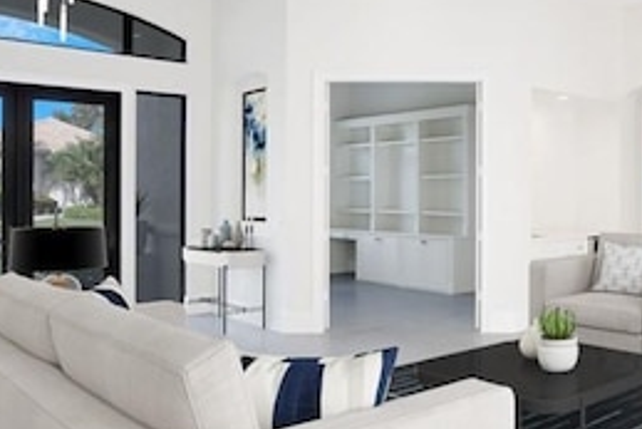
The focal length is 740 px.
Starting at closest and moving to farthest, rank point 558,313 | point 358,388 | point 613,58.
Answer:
point 358,388 → point 558,313 → point 613,58

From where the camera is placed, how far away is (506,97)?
246 inches

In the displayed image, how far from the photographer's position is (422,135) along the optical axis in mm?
9245

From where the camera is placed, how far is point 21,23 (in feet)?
22.3

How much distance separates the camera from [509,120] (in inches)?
246

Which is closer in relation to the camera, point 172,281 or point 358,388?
point 358,388

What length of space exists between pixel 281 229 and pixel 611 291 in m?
2.86

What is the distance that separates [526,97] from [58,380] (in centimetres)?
505

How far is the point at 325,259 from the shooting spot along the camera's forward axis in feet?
21.2

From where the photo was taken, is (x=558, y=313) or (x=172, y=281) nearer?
(x=558, y=313)

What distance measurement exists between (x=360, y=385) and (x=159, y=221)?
19.7 feet

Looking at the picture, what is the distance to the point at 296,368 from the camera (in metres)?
1.82

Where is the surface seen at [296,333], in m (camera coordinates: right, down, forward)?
(-0.16, 1.00, 6.45)

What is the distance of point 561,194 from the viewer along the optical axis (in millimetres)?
7618

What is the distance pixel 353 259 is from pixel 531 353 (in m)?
7.28

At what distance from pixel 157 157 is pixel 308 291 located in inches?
85.7

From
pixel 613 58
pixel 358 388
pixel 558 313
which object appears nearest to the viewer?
pixel 358 388

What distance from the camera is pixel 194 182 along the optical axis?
301 inches

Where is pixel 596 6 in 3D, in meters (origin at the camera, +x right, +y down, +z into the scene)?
(2.70, -2.05, 6.83)

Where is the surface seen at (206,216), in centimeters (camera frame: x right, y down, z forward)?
(-106, 2, 772)

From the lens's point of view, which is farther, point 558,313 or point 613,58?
point 613,58

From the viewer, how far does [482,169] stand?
6257 millimetres

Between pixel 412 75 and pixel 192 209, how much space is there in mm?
2687
